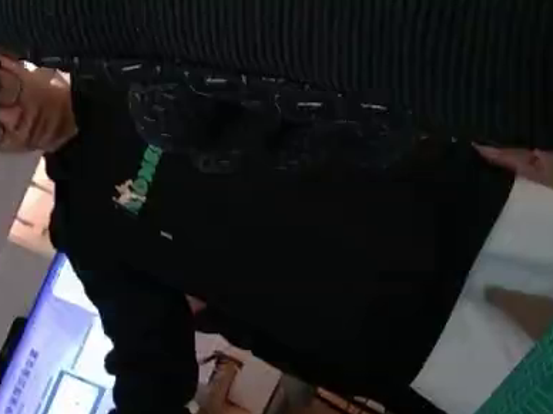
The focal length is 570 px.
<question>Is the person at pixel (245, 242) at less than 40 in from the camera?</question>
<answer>Yes.</answer>
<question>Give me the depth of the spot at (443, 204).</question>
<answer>About 27.2 in.</answer>
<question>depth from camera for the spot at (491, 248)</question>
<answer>About 28.1 in.</answer>
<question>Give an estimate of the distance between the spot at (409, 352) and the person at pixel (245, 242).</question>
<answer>About 9.6 in.</answer>
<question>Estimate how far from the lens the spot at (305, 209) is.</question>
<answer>About 26.6 in.</answer>
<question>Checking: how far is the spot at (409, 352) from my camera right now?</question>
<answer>About 28.1 in.</answer>
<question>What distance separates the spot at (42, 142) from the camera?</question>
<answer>About 27.1 in.</answer>
